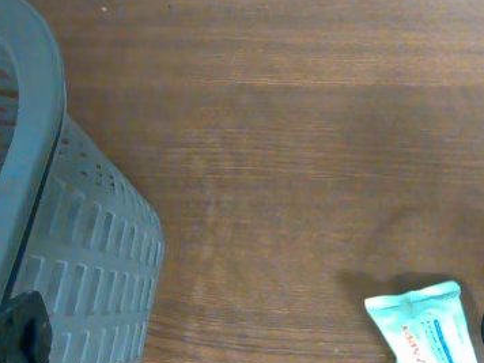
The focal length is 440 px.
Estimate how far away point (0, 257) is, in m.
0.159
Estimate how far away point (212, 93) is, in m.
0.498
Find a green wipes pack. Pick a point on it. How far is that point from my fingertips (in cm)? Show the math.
Where the fingertips would meet: at (266, 313), depth ≈ 9.5 cm
Green wipes pack: at (418, 317), depth ≈ 36.4 cm
Forward = object depth - fingertip depth = 36.4 - 9.5 = 26.9 cm
Right of the fingertips ≈ 12.3 cm
Down from the fingertips ≈ 9.9 cm
Total distance = √(forward² + right² + down²) = √(26.9² + 12.3² + 9.9²) = 31.2 cm
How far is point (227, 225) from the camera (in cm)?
44.3
